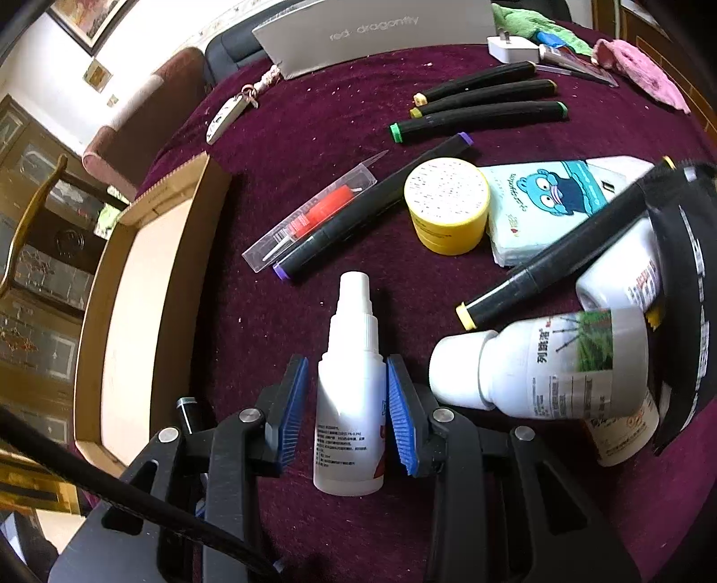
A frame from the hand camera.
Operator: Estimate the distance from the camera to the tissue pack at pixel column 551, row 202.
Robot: 10.1 centimeters.
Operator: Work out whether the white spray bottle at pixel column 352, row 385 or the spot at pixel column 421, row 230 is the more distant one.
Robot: The spot at pixel column 421, row 230.
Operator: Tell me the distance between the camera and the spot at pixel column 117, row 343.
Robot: 23.8 centimeters.
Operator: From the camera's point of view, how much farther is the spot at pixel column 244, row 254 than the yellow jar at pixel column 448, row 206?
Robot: 4.4 centimeters.
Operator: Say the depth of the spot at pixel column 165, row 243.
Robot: 24.5 centimeters.
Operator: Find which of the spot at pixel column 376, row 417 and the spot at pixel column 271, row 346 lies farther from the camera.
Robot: The spot at pixel column 271, row 346.
